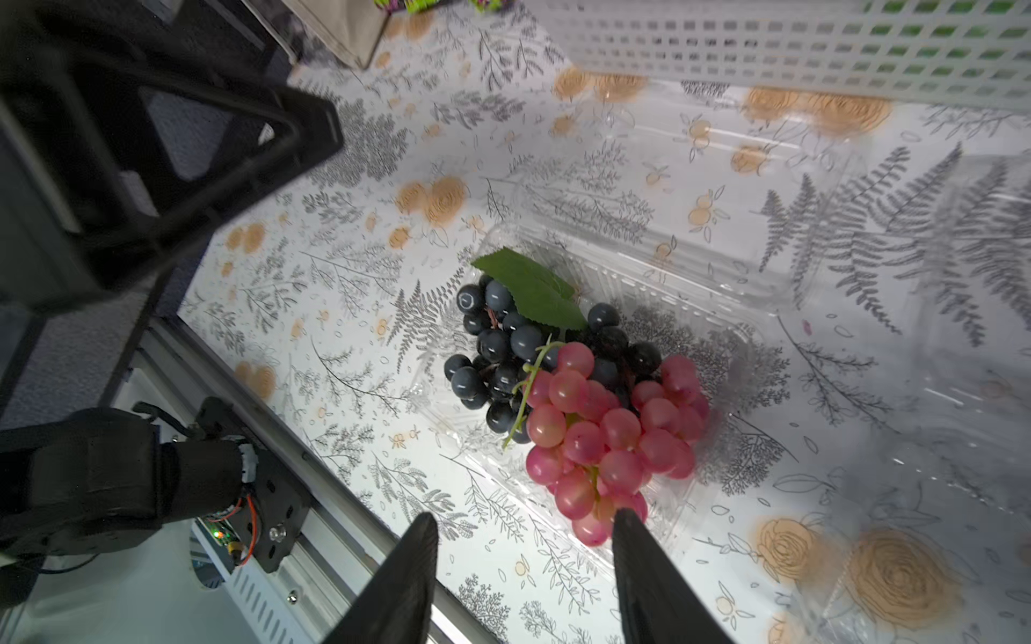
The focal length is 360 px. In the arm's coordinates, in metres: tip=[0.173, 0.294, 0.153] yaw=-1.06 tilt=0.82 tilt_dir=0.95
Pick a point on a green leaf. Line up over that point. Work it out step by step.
Green leaf: pixel (542, 293)
Spot straight below the gripper: (591, 488)
Gap right in the image ≈ -0.028 m
Gap up in the image ≈ 0.094 m
Image right, in the arm's axes = (cos(yaw), sin(yaw)) = (cos(-1.06), sin(-1.06)) = (0.489, -0.872)
Image up, in the arm's axes = (-sin(yaw), cos(yaw)) = (0.872, 0.489)
Move = gap right × image right + gap up × image up = -0.028 × (0.489, -0.872) + 0.094 × (0.872, 0.489) = (0.068, 0.070) m
Goal = tip + move = (0.173, 0.294) + (0.068, 0.070) = (0.241, 0.364) m
Distance to move = √(0.068² + 0.070²) = 0.098 m
Lined up to begin with (within 0.02 m)? 0.098 ≥ 0.02, so no
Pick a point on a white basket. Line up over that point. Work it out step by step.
White basket: pixel (914, 50)
Spot straight below the gripper: (591, 488)
Gap right in the image ≈ 0.155 m
Gap up in the image ≈ 0.187 m
Image right, in the arm's axes = (cos(yaw), sin(yaw)) = (cos(-1.06), sin(-1.06)) = (0.489, -0.872)
Image up, in the arm's axes = (-sin(yaw), cos(yaw)) = (0.872, 0.489)
Move = gap right × image right + gap up × image up = 0.155 × (0.489, -0.872) + 0.187 × (0.872, 0.489) = (0.239, -0.044) m
Goal = tip + move = (0.173, 0.294) + (0.239, -0.044) = (0.412, 0.250) m
Distance to move = √(0.239² + (-0.044)²) = 0.243 m
Lined up to begin with (within 0.02 m)? 0.243 ≥ 0.02, so no
